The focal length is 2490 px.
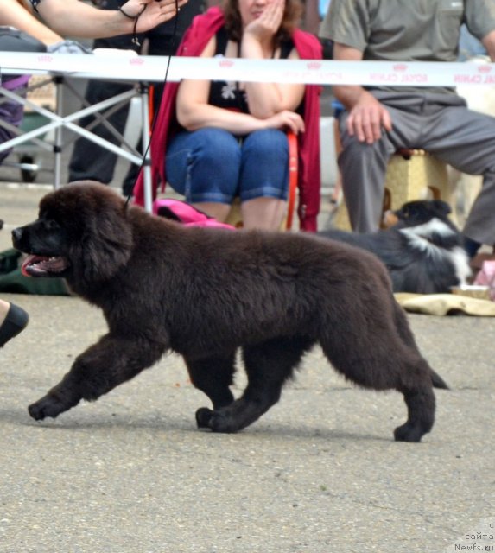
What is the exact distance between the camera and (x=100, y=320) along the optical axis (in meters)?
12.6

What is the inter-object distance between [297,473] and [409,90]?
6808mm

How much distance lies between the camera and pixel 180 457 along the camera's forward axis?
8211mm

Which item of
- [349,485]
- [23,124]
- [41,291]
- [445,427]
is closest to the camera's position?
[349,485]

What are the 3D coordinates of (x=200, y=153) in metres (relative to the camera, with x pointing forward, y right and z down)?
(13.42, -0.25, -0.66)

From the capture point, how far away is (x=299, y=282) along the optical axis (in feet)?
28.3

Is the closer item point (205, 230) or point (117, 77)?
point (205, 230)

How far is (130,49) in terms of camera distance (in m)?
15.1

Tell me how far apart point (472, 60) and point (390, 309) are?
311 inches

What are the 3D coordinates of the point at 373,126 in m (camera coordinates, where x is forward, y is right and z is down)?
(14.04, 0.71, -0.84)

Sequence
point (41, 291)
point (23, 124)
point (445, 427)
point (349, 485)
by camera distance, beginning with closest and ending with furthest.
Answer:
point (349, 485), point (445, 427), point (41, 291), point (23, 124)

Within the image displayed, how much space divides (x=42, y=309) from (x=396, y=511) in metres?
5.63

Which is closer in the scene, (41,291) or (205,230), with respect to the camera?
(205,230)

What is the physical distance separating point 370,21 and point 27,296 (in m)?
2.76

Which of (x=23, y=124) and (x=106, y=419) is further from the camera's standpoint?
(x=23, y=124)

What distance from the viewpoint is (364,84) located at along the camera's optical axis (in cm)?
1422

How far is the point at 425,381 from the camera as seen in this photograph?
28.8ft

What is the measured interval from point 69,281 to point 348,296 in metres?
0.98

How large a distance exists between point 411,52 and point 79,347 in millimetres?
3948

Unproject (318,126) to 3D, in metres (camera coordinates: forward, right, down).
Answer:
(14.17, 0.40, -0.85)

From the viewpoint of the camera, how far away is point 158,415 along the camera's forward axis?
945 centimetres

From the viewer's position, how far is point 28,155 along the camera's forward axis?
23.6 m

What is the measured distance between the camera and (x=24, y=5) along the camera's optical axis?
1145cm
